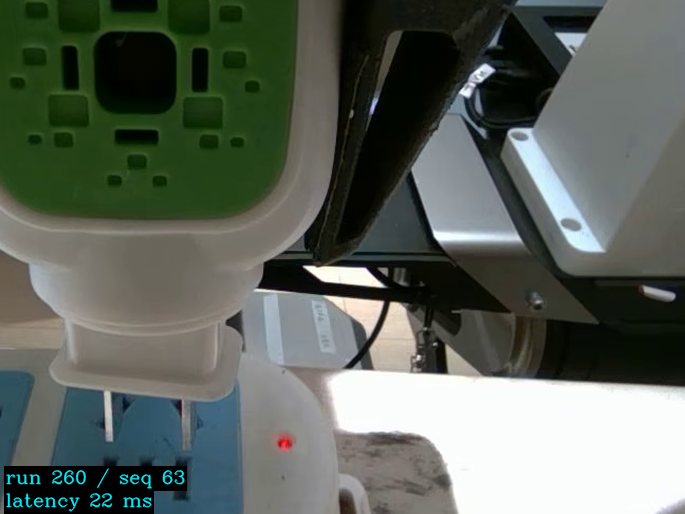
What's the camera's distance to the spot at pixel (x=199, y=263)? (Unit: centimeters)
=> 9.6 cm.
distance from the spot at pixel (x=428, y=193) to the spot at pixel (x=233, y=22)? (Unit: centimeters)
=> 36.5 cm.
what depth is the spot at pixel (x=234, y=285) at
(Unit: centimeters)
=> 10.0 cm.
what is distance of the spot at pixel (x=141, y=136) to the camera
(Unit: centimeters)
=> 8.3 cm.
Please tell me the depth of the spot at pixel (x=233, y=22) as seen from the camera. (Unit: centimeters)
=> 7.8 cm.
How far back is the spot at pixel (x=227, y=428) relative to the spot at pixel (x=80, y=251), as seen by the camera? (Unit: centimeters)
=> 5.5 cm.
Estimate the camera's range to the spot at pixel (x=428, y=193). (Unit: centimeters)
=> 43.7 cm.
